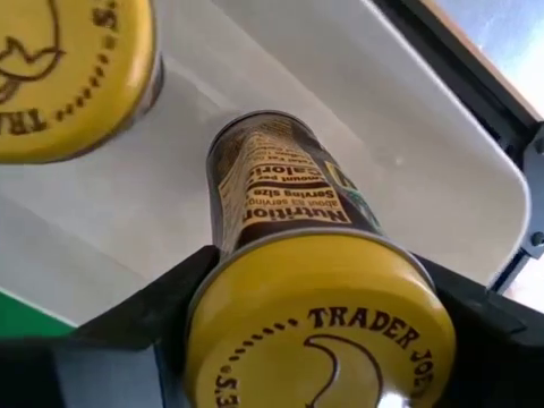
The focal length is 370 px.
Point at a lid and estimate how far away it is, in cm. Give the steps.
Position in the image: (321, 332)
Opposite edges: (192, 321), (450, 321)
Size in pixels = 450 - 192 = 258 px
Physical size: about 4.6 cm
Depth = focal length * physical size / size in pixels = 370 * 4.6 / 258 = 6.6 cm
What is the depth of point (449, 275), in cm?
8.1
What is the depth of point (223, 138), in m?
0.163
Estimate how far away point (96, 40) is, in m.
0.062
